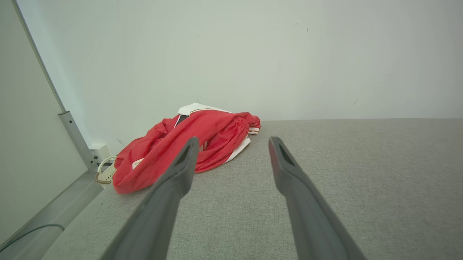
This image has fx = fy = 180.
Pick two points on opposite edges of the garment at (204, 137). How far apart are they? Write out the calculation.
True span ≈ 33.3 cm
Edges: (114, 163), (259, 122)
Apparent span = √((259 - 114)² + (163 - 122)²) = 151 px
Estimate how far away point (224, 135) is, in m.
0.33
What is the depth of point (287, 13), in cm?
52.7
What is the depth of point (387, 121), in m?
0.42
